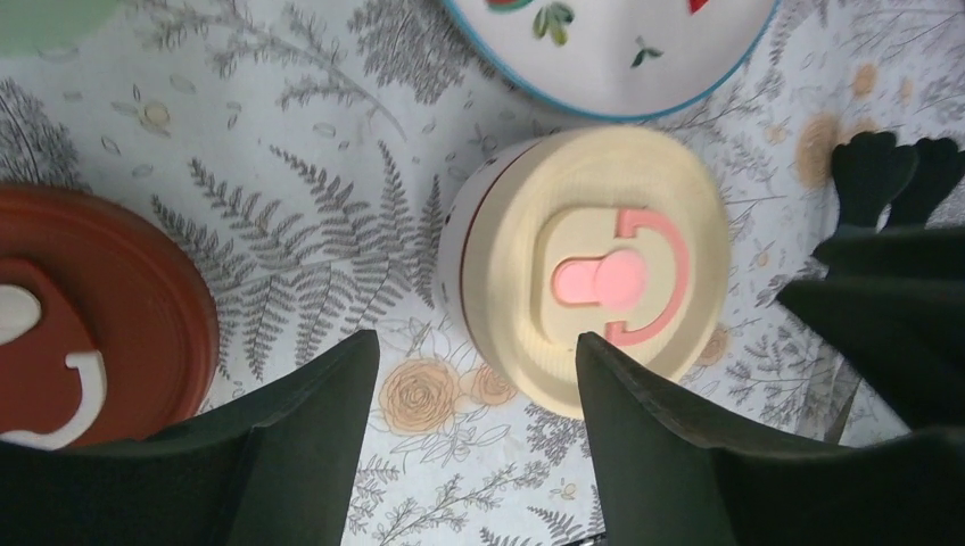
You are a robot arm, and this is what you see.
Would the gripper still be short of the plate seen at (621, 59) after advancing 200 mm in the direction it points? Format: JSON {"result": false}
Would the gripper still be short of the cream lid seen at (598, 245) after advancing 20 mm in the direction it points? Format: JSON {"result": true}
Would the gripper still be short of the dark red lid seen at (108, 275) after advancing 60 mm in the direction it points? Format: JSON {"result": false}
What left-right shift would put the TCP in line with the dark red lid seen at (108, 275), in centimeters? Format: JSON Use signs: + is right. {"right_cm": -12.8}
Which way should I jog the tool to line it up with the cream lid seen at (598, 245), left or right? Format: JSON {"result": "right"}
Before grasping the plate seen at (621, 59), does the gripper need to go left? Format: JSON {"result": false}
